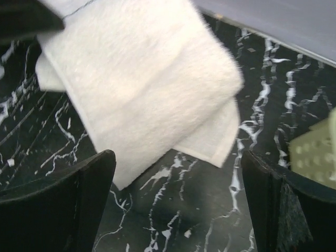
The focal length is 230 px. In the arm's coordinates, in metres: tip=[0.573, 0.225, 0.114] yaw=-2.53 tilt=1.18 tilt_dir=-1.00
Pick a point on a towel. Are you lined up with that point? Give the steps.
Towel: pixel (143, 141)
Spot straight below the gripper: (171, 171)
Error right in the picture: about -0.027 m
Error up in the picture: about 0.024 m
Picture right, in the arm's axes = (cos(yaw), sin(yaw)) = (cos(-2.53), sin(-2.53)) = (-0.819, -0.574)
Picture up, in the arm's axes = (-sin(yaw), cos(yaw)) = (0.574, -0.819)
Move = error right * picture right + error up * picture up = -0.027 * (-0.819, -0.574) + 0.024 * (0.574, -0.819) = (0.036, -0.004) m
New position = tip + move = (0.573, 0.225) + (0.036, -0.004) = (0.609, 0.221) m
Length of the move = sqrt(0.036^2 + (-0.004)^2) = 0.036 m
Lined up (within 0.02 m)? 0.036 >= 0.02, so no
